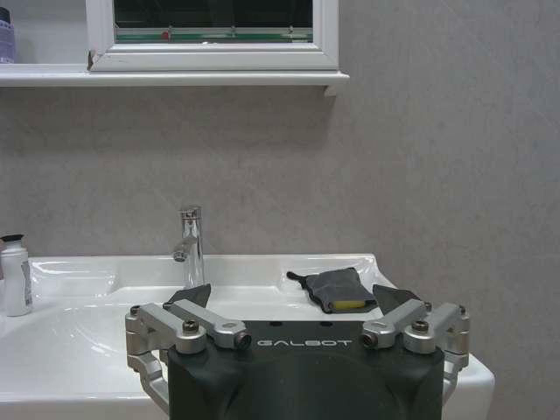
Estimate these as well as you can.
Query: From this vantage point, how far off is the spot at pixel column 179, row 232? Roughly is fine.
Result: The camera sees the spot at pixel column 179, row 232 at a depth of 80 cm.
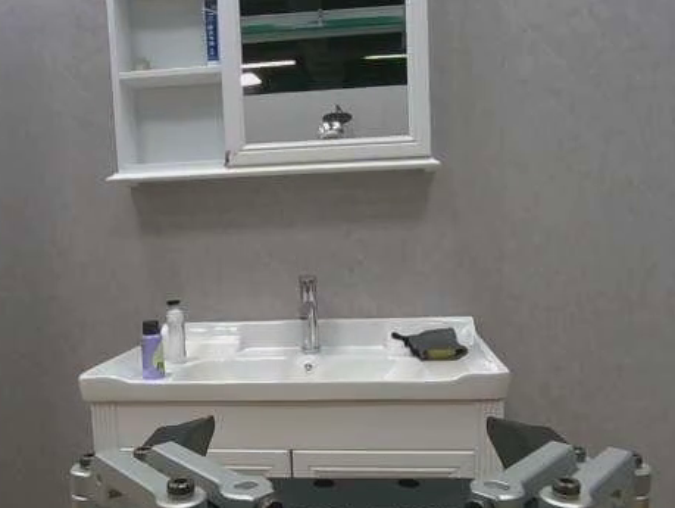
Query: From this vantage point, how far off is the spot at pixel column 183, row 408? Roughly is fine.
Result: The camera sees the spot at pixel column 183, row 408 at a depth of 104 cm.
